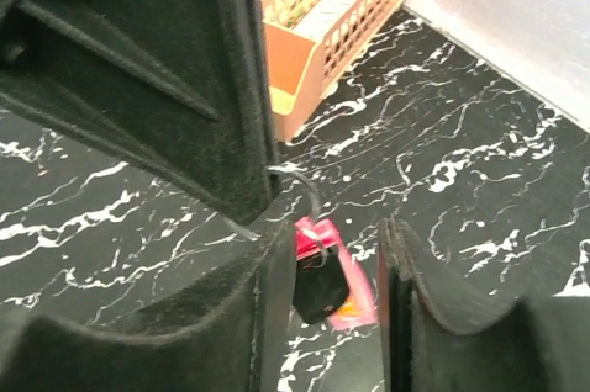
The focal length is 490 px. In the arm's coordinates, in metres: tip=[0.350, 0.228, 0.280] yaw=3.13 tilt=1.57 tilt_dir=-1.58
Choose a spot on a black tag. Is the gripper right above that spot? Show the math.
Black tag: at (321, 291)
Where the gripper would land: (334, 242)
Offset right in the image ≈ -0.004 m
Offset up in the image ≈ -0.011 m
Image right, in the arm's axes = (cos(yaw), sin(yaw)) = (cos(3.13), sin(3.13)) = (-1.000, 0.012)
Image up, in the arm's axes = (-sin(yaw), cos(yaw)) = (-0.012, -1.000)
Move = offset right × image right + offset up × image up = -0.004 × (-1.000, 0.012) + (-0.011) × (-0.012, -1.000) = (0.004, 0.011) m
Goal = tip + move = (0.350, 0.228) + (0.004, 0.011) = (0.354, 0.239) m
Length of the move = √(0.004² + 0.011²) = 0.012 m
Lined up (within 0.02 m)? 0.012 < 0.02, so yes
